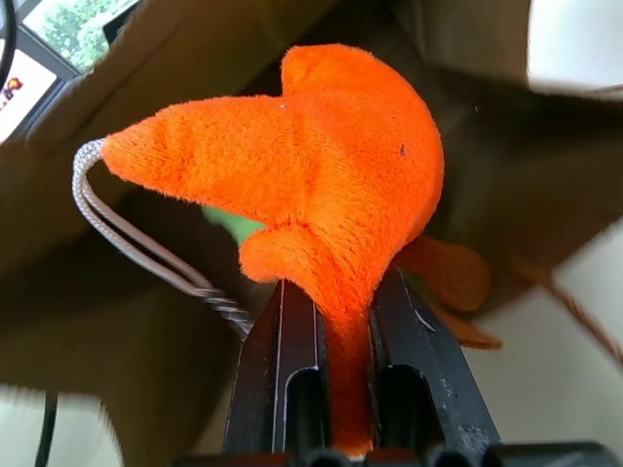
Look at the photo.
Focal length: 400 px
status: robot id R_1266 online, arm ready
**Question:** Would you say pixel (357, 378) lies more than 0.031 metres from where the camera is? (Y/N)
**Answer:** Y

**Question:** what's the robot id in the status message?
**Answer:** R_1266

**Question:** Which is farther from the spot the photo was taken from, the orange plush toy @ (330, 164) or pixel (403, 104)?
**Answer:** Pixel (403, 104)

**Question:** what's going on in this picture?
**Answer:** a dark gripper is holding a fuzzy orange plush toy with a light cord loop over what looks like an open brown paper bag.

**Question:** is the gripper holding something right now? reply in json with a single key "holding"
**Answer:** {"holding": true}

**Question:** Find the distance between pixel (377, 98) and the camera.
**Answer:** Around 0.105 metres

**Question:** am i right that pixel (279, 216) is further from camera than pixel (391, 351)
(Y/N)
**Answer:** Y

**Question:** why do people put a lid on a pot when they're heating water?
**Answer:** it traps the heat so the water boils faster.

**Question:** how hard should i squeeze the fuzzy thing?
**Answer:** gently, it's soft and squishy

